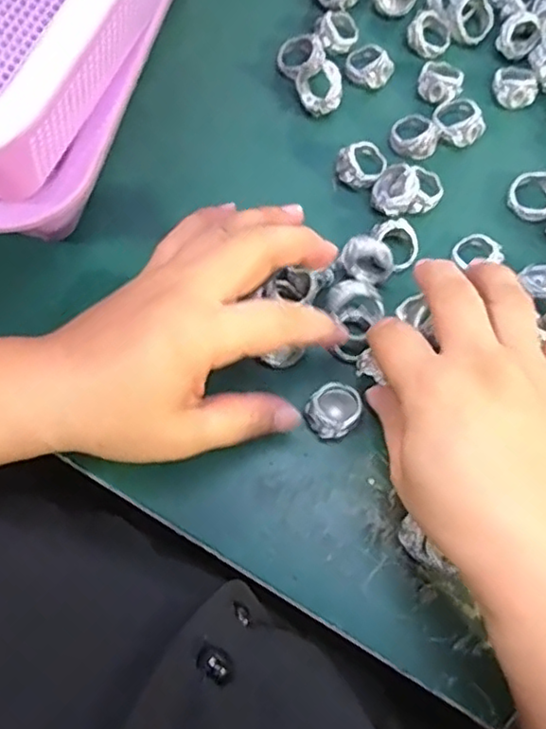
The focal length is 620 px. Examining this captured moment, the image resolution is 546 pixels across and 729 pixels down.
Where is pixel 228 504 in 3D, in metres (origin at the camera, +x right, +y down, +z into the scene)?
(-0.022, 0.068, 0.305)

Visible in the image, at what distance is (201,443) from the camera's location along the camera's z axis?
0.263m

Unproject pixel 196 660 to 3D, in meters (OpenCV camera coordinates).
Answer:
(-0.023, 0.090, 0.192)

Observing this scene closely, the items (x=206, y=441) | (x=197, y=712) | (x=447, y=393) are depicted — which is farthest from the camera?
(x=206, y=441)

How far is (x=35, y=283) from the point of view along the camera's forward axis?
0.333m

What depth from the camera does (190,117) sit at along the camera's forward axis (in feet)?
1.201

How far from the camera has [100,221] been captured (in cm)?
34.4

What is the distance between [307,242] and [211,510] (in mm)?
136

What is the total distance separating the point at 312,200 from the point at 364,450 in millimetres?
144

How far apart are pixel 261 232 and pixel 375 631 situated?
0.623ft

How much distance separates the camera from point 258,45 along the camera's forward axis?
0.384 metres

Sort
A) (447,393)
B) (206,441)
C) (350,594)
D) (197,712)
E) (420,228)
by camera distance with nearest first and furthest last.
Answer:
1. (197,712)
2. (447,393)
3. (206,441)
4. (350,594)
5. (420,228)

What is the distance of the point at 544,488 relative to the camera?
8.62 inches

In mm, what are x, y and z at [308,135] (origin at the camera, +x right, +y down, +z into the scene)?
(21, -133, 364)

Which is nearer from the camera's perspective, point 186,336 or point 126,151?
point 186,336

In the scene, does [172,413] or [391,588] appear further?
[391,588]

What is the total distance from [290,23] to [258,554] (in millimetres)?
318

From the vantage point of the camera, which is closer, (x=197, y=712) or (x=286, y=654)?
(x=197, y=712)

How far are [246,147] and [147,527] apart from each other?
21.9 centimetres

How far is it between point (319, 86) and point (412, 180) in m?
0.091

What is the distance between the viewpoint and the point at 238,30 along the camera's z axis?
38.6cm

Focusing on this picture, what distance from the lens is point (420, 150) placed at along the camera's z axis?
351mm

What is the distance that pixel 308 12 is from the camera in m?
0.391
